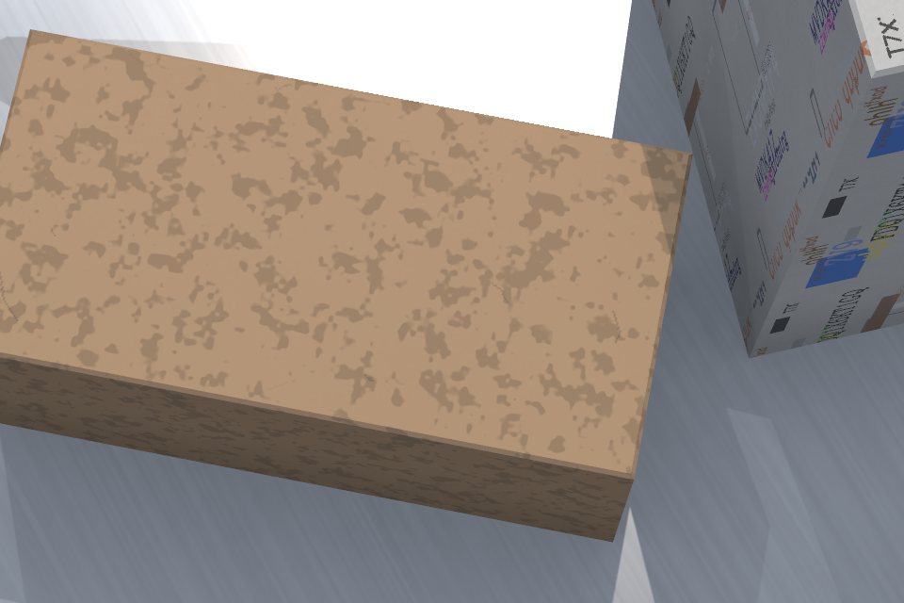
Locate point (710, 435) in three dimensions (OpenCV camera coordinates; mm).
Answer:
(54, 28, 581)

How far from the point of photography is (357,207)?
528mm

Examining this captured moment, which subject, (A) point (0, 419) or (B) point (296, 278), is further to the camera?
(A) point (0, 419)

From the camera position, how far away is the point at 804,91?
18.59 inches

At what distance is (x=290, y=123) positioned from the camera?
20.96 inches

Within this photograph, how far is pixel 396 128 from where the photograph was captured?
532 mm

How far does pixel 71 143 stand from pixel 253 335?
0.171 ft

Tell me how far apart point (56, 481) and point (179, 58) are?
98 mm

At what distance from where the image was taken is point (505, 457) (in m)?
0.52

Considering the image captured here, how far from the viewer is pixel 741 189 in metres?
0.55

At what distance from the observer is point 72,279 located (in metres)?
0.52

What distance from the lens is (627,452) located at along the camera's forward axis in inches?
20.29

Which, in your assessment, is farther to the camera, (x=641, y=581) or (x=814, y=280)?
(x=641, y=581)

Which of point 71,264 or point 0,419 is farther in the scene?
point 0,419

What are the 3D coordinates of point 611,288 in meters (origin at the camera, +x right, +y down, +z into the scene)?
(0.030, -0.002, 0.524)

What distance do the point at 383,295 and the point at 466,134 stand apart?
36 millimetres

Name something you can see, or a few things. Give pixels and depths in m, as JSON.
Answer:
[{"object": "box", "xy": [331, 284], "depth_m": 0.524}]

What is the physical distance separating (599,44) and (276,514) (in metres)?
0.12
